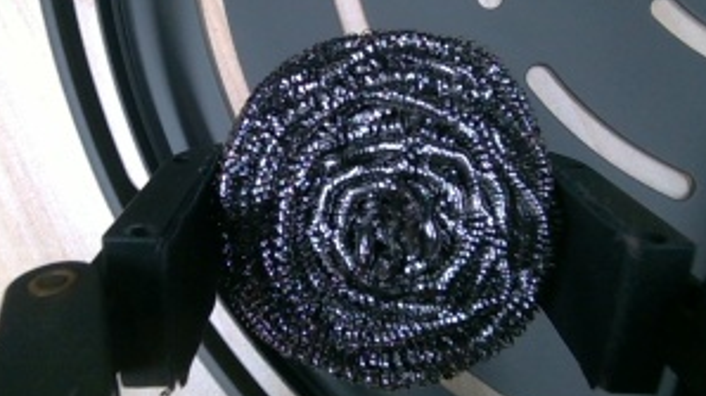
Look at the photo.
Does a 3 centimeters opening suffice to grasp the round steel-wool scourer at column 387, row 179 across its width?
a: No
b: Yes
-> a: No
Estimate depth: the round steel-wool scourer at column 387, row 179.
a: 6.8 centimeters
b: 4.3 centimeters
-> a: 6.8 centimeters
